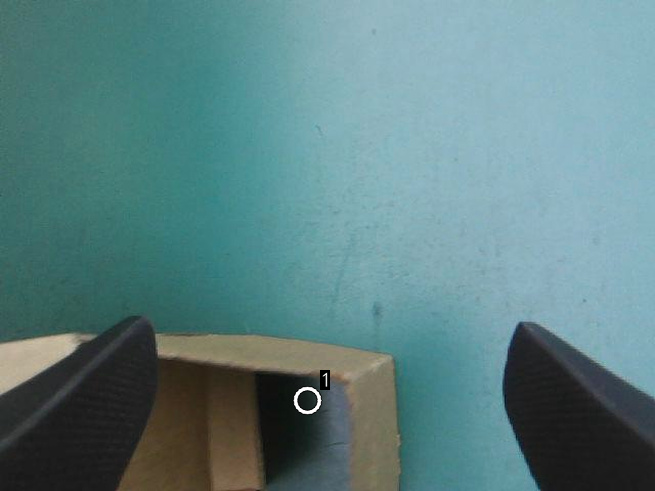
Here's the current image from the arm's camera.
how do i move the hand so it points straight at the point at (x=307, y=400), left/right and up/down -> left: 0.015m; down: 0.164m
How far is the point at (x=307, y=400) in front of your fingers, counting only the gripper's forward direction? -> around 0.178m
